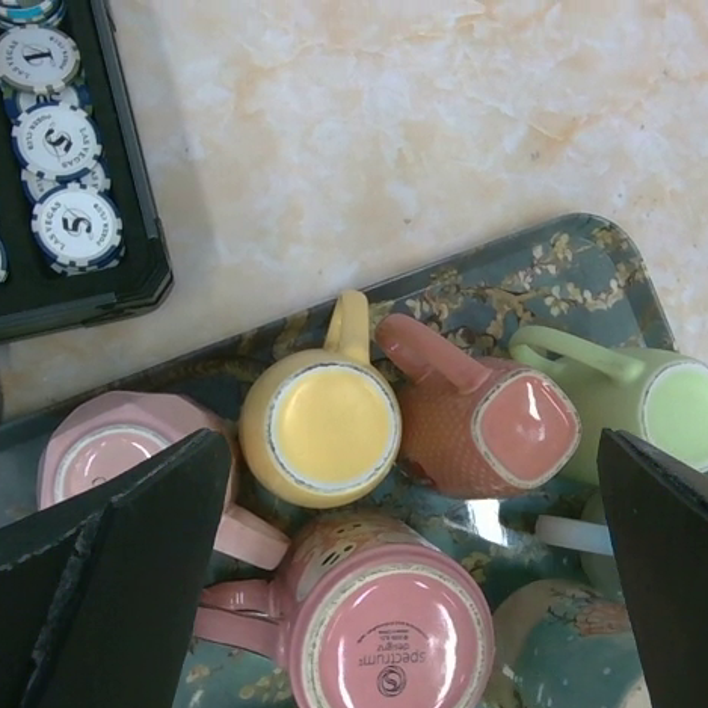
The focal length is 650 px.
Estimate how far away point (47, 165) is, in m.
0.312
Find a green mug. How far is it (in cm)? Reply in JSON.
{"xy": [642, 391], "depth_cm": 31.6}
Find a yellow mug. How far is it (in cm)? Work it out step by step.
Pixel: (322, 408)
Endpoints: (283, 360), (389, 466)
Apparent size = √((389 - 283)² + (466 - 360)²) = 150 px
Actual size ≈ 6.5 cm
Distance from the camera = focal length × actual size / apparent size = 650 × 6.5 / 150 = 28.2 cm
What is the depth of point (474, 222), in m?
0.417
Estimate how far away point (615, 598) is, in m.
0.355
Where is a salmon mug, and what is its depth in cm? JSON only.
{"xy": [126, 423], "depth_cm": 24.8}
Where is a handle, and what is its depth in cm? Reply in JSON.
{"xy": [420, 350], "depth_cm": 32.2}
